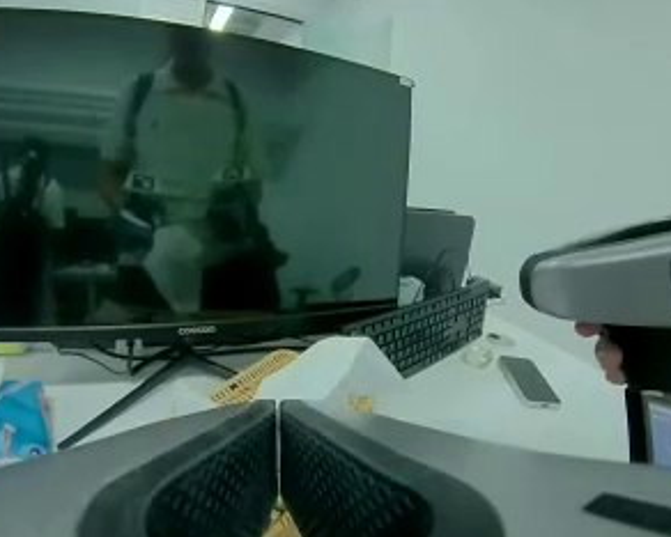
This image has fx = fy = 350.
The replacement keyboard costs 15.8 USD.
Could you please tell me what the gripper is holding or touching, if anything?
The gripper does not appear to be holding anything; its jaws look closed.
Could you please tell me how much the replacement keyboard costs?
15.8 USD
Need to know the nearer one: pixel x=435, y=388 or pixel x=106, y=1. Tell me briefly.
I'd say pixel x=435, y=388.
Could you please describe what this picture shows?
A gripper's-eye view of a white desk with a large dark monitor reflecting a person, a black keyboard propped up on its side, a phone-like device and some other small items, with part of another grey device and someone's fingers at the right.
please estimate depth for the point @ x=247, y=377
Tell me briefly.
34.5 centimeters from the camera.
